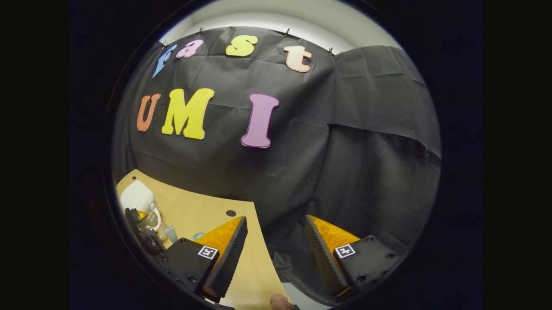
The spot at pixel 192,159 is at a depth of 62.9cm.
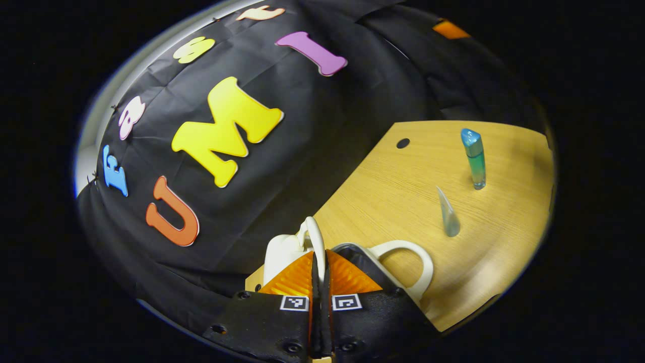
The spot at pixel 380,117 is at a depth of 52.3cm.
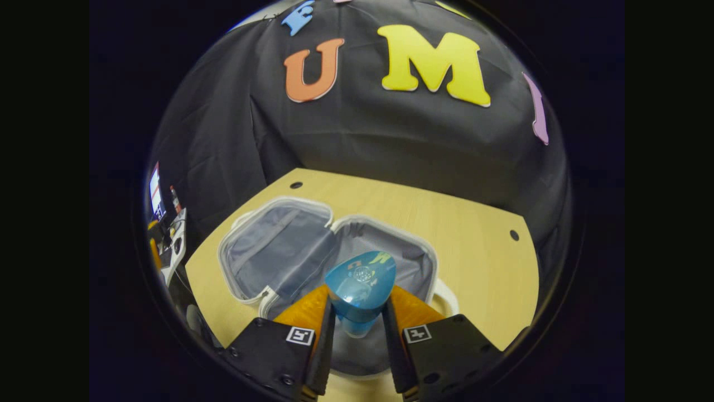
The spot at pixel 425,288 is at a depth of 24.7cm.
